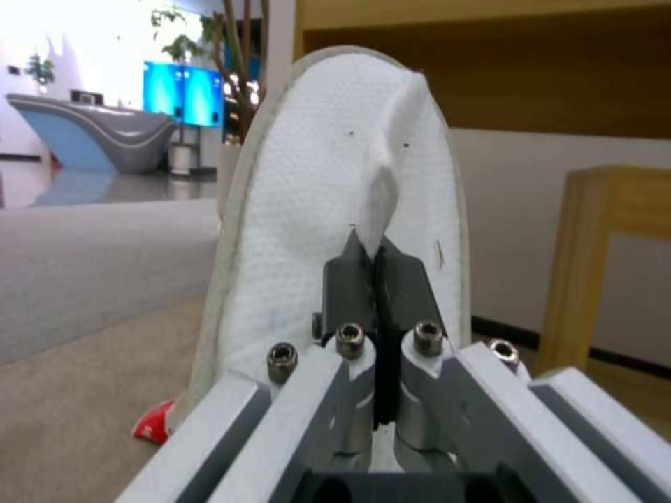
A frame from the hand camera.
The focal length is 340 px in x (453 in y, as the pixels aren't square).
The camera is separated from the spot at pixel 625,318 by 108.3 centimetres.
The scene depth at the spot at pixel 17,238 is 185.5 centimetres.
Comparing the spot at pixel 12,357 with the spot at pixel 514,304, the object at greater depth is the spot at pixel 514,304.
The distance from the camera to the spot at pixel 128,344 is 98.0 centimetres.
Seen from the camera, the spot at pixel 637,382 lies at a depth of 84.6 centimetres.
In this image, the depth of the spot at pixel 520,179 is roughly 119.6 centimetres.
